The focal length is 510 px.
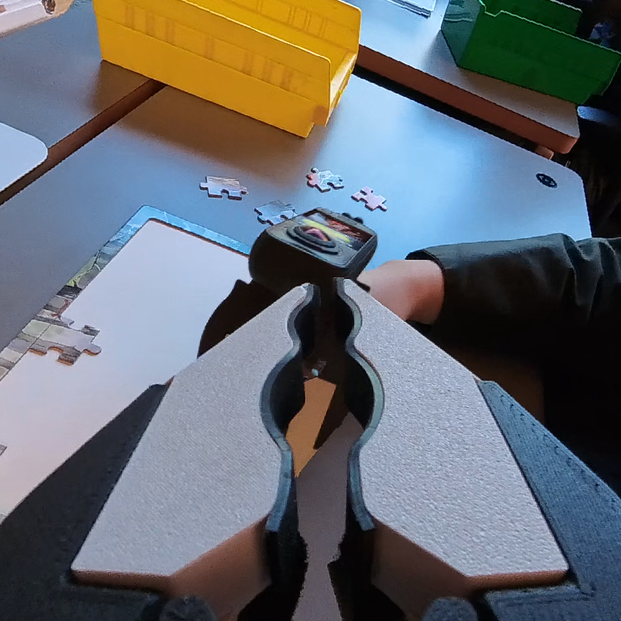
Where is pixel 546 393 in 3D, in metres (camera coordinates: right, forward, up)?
(0.217, 0.455, -0.077)

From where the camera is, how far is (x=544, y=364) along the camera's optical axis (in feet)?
1.567

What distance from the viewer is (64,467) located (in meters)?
0.080

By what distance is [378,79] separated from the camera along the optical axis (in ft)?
2.925

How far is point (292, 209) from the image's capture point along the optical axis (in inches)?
21.52

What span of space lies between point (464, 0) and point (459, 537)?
3.517ft

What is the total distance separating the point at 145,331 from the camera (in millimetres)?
393

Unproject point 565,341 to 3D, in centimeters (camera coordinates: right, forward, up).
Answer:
(22.7, 44.1, -2.9)

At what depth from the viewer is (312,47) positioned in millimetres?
755

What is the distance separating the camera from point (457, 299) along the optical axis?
41.8 cm

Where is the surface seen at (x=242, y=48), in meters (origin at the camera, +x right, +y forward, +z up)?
(-0.073, 0.588, 0.289)

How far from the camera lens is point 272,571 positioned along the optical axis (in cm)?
7.3

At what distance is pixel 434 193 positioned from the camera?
0.652 meters
